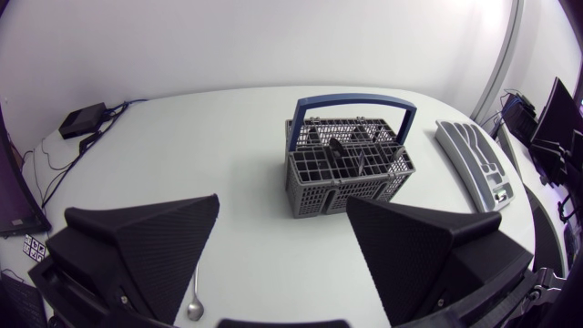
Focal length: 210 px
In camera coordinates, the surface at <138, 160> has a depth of 44.5 cm.
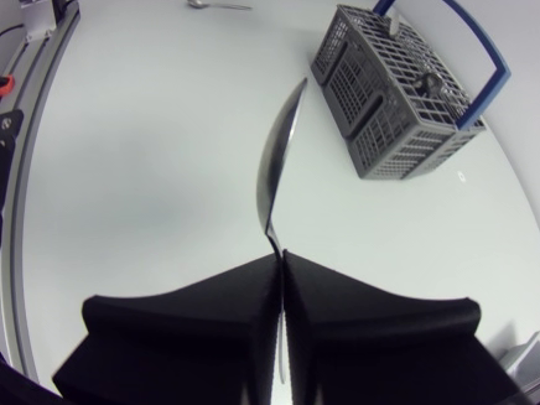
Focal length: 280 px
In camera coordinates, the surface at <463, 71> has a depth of 56.7 cm.
